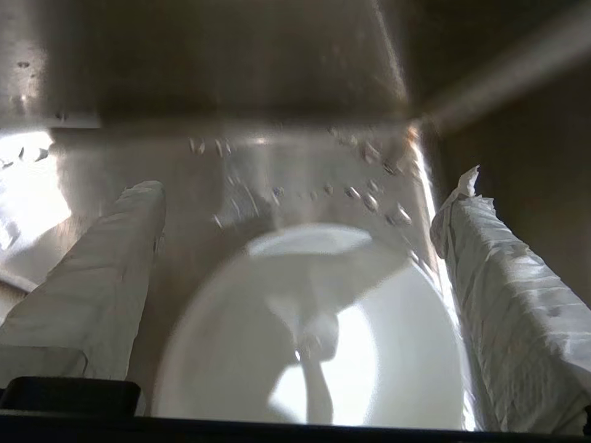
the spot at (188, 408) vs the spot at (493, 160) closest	spot at (188, 408)
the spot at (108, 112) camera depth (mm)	183
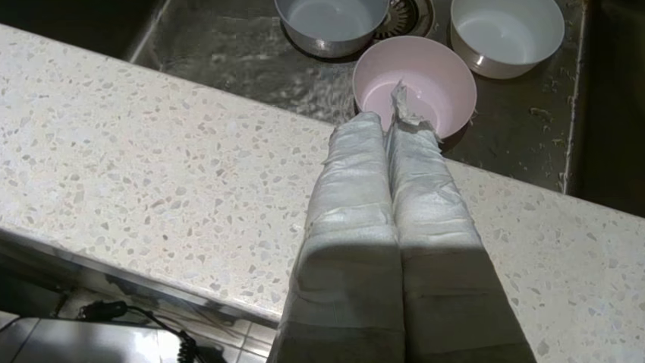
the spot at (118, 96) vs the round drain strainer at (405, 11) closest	spot at (118, 96)
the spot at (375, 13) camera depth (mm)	542
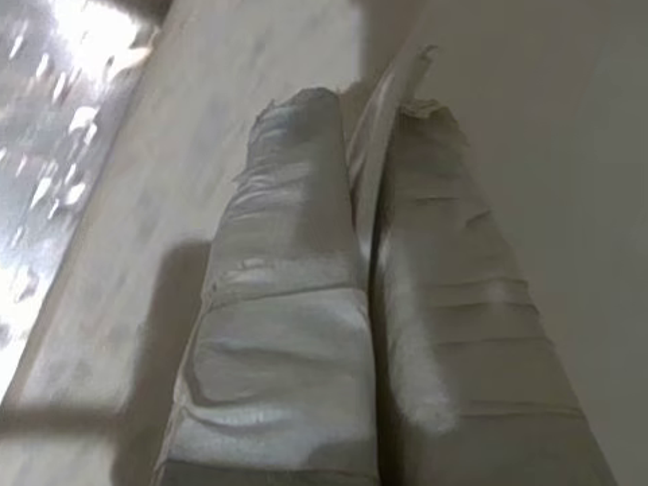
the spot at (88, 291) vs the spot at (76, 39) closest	spot at (88, 291)
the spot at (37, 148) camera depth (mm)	362
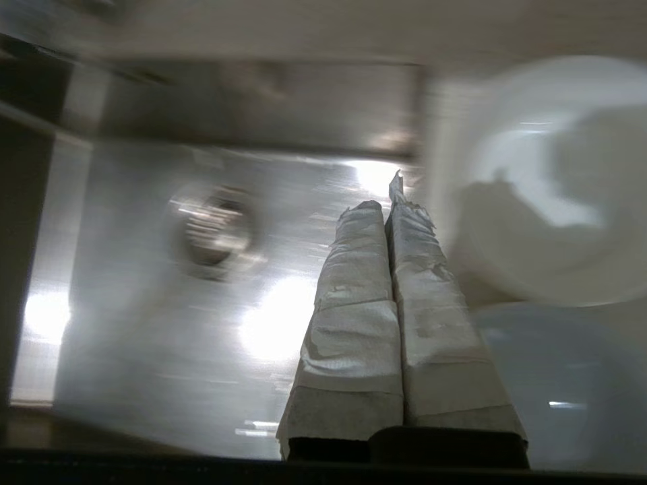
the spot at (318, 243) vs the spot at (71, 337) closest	spot at (318, 243)
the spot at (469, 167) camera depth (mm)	280
